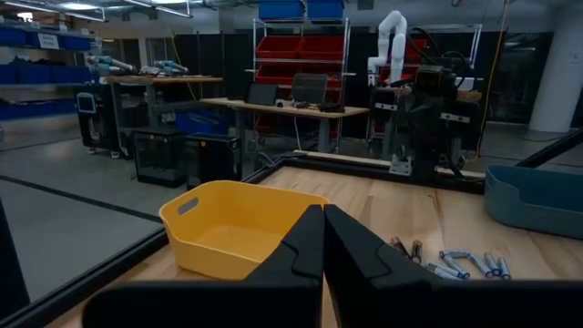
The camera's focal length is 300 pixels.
Prompt: How big is the gap between the gripper tips and the silvery-blue battery @ [450, 259]?
Response: 0.39 m

Prompt: What's the left/right, up/down, in/out move that gets the jaws onto the yellow plastic bin @ [230, 220]?
Response: Left: 0.11 m / down: 0.19 m / forward: 0.32 m

